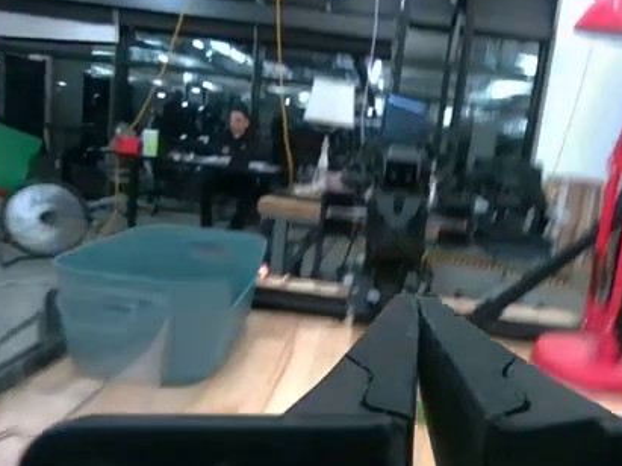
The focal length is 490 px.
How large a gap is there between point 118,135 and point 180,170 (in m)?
0.55

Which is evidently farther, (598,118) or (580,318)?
(598,118)

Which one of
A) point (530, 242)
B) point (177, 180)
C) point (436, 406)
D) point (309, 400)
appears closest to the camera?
point (309, 400)

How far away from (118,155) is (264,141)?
1.15m

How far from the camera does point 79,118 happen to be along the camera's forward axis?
5.00m

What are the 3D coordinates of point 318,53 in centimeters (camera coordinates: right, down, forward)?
(8.5, -171.1, 468.9)

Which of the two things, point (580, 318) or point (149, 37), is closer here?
point (580, 318)

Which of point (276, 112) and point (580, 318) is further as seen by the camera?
point (276, 112)

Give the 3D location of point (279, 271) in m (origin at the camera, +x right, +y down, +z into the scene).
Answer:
(-0.124, 0.161, 2.079)

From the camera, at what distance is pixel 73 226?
3.68 m

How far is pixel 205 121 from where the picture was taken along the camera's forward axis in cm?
480.5

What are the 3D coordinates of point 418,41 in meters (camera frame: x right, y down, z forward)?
(1.027, -1.821, 4.551)

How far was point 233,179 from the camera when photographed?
4.29 m

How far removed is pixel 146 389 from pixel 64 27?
5.25m

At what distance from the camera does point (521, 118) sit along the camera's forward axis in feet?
15.01

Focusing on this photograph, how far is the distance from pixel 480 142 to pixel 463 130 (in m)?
0.21

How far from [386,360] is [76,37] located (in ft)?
18.33

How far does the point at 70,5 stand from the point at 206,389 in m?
5.28

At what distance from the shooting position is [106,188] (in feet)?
16.50

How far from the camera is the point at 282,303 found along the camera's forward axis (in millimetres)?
784

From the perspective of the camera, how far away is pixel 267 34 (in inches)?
185.01

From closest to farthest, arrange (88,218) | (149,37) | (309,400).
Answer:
(309,400)
(88,218)
(149,37)

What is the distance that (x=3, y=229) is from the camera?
11.643 ft
